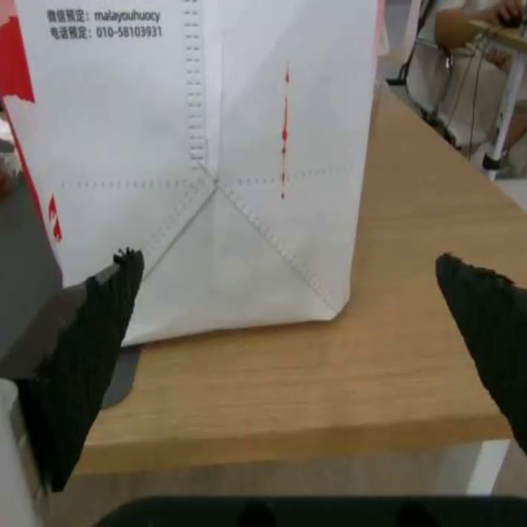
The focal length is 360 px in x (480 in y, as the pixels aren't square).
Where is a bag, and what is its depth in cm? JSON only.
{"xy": [191, 130], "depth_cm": 20.5}
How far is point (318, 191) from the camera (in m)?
0.234
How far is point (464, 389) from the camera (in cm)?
24.3
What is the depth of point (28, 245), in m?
0.339
